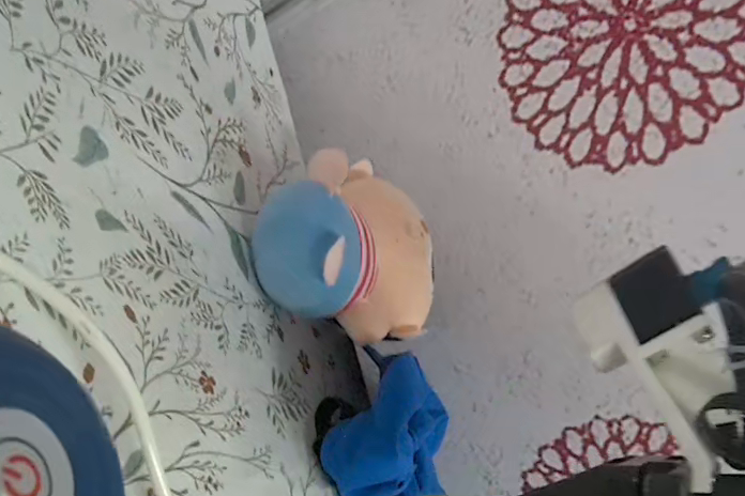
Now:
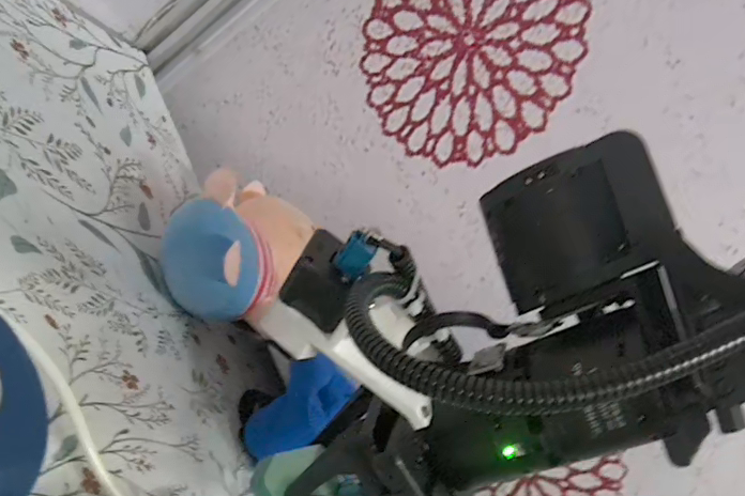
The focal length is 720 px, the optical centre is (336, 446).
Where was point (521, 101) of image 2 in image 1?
[681, 104]
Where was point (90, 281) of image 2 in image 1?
[176, 265]
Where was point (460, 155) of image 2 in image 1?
[598, 157]
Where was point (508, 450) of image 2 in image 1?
moved
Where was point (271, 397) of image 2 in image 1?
[354, 409]
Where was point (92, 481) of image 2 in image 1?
out of view
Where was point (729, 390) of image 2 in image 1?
moved
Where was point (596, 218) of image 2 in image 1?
moved
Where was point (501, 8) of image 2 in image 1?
out of view
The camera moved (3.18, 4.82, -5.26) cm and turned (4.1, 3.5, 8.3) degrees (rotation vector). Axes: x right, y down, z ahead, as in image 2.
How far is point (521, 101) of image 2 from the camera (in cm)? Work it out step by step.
Match in image 1: (681, 104)
Lens distortion: small, but non-square pixels can throw off triangulation
Depth ≈ 65.0 cm
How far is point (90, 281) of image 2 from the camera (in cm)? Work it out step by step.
Match in image 1: (176, 265)
Lens distortion: small, but non-square pixels can throw off triangulation
Depth ≈ 46.8 cm
